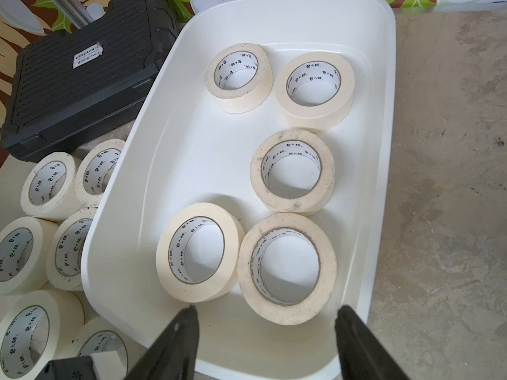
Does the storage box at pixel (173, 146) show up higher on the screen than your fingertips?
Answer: Yes.
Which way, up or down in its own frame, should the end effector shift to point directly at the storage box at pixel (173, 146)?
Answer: To aim directly at the storage box at pixel (173, 146), the end effector must shift, in its own frame, down.
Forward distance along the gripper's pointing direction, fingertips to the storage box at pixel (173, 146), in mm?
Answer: The along-axis distance from the fingertips to the storage box at pixel (173, 146) works out to 323 mm.
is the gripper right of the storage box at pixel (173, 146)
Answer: yes
